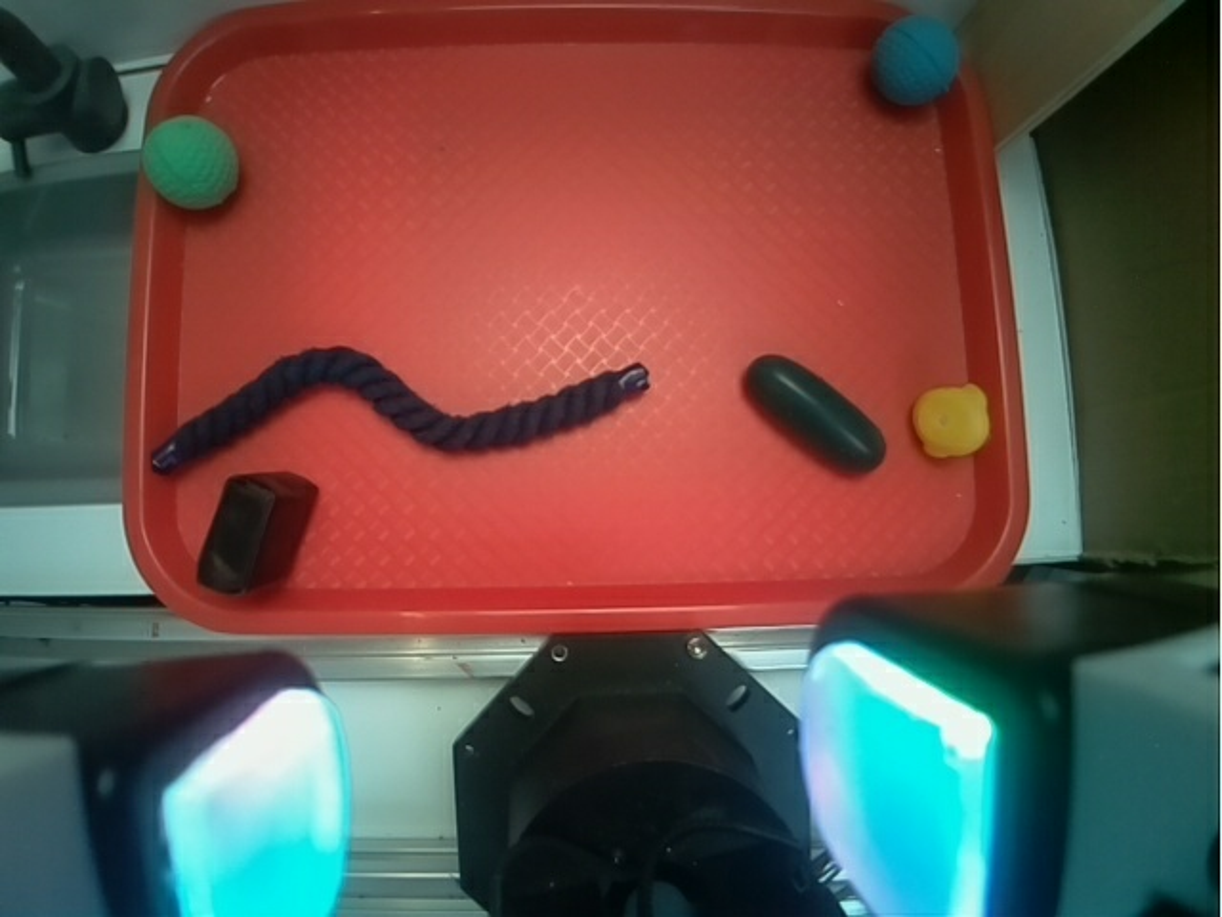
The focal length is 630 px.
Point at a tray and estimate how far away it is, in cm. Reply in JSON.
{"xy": [573, 230], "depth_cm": 30.0}
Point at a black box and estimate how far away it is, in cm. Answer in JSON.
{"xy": [256, 528], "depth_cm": 24.5}
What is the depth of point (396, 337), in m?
0.294
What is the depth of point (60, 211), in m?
0.301
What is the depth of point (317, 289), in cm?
29.5
